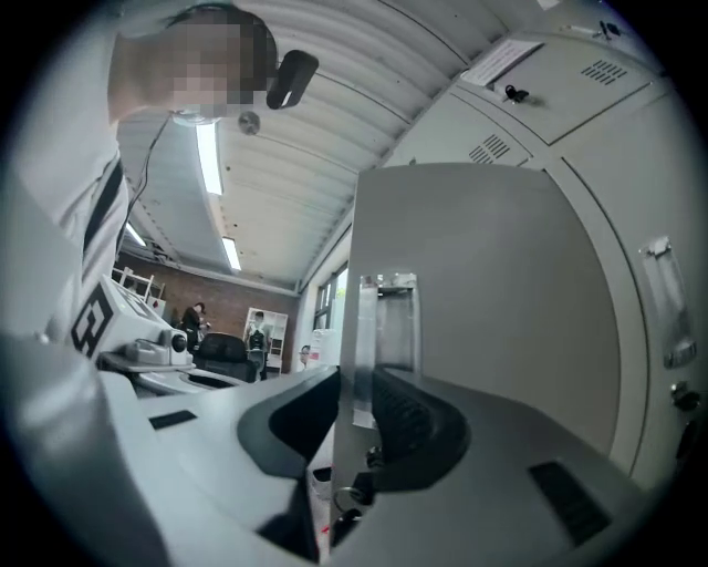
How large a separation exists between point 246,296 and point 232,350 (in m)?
3.573

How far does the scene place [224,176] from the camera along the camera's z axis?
1560 mm

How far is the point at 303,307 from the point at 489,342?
396.9 cm

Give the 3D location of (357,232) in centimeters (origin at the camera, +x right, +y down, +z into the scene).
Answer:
(0.1, -4.4, 13.7)

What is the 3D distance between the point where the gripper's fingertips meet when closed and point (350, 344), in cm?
1.3

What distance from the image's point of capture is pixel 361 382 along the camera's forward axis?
4.24 inches

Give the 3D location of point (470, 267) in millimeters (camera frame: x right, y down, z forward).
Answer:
(86, -12, 111)

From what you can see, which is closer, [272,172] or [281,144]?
[281,144]

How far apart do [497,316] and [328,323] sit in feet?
10.081

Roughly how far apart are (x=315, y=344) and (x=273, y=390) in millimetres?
1367

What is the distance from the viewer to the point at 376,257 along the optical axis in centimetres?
12.9

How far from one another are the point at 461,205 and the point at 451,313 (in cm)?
9.4

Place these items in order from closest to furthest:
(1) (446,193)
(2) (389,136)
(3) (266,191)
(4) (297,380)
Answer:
(4) (297,380), (1) (446,193), (2) (389,136), (3) (266,191)

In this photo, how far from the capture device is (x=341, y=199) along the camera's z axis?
2023 millimetres

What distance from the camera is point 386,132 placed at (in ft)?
4.019

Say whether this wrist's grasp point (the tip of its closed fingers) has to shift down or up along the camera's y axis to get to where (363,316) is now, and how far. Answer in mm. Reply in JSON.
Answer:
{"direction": "up", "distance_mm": 30}

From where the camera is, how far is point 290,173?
1.644 metres

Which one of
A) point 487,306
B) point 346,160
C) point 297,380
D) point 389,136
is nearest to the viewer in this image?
point 297,380

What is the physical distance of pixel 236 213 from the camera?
7.140 feet

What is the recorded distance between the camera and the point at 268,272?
13.473 ft

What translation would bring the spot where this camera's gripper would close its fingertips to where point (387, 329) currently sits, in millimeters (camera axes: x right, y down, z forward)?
(29, -21, 8)

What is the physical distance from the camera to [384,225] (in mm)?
134

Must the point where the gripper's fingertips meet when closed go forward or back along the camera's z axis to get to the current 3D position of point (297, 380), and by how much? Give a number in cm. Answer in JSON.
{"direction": "back", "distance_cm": 2.4}

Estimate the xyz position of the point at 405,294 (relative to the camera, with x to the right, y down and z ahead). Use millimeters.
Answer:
(36, 7, 119)

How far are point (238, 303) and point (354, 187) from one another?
398.7 cm

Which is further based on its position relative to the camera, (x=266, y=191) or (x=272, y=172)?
(x=266, y=191)

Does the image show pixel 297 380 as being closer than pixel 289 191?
Yes
